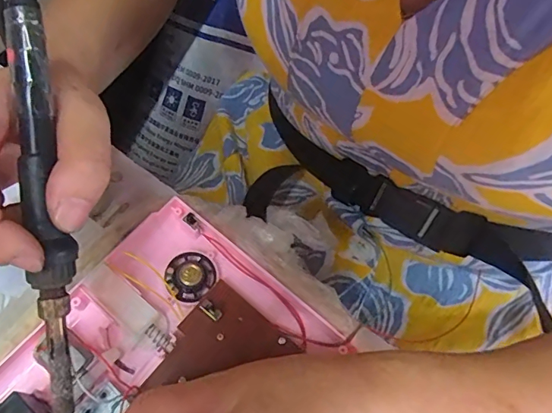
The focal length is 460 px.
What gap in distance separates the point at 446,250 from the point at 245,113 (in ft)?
0.774

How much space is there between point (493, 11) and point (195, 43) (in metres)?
0.729

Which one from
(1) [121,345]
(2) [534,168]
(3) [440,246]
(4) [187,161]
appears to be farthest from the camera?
(4) [187,161]

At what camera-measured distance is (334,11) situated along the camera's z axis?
0.692ft

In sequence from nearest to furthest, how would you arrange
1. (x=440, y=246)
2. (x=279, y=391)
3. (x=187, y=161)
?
(x=279, y=391)
(x=440, y=246)
(x=187, y=161)

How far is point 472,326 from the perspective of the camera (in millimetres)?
375

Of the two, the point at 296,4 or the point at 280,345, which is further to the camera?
the point at 280,345

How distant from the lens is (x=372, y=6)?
20.1cm

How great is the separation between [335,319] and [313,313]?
0.012m

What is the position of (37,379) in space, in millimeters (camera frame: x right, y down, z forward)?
(-121, 88, 228)

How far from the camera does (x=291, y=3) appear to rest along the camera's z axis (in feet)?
0.733

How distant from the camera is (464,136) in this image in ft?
0.693

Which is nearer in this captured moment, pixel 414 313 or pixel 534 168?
pixel 534 168

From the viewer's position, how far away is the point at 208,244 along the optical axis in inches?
10.66

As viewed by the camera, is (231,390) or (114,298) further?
(114,298)

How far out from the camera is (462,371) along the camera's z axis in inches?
8.02

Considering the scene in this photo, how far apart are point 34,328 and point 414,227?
0.777 ft

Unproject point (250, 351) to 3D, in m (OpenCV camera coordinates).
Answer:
(-0.014, 0.074, 0.244)

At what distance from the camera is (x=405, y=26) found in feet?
0.647

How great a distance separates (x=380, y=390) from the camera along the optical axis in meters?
0.192

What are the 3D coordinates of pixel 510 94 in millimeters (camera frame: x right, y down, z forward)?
(90, -44, 190)

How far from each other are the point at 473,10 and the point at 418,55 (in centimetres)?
2.7

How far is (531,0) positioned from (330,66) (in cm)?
8.5
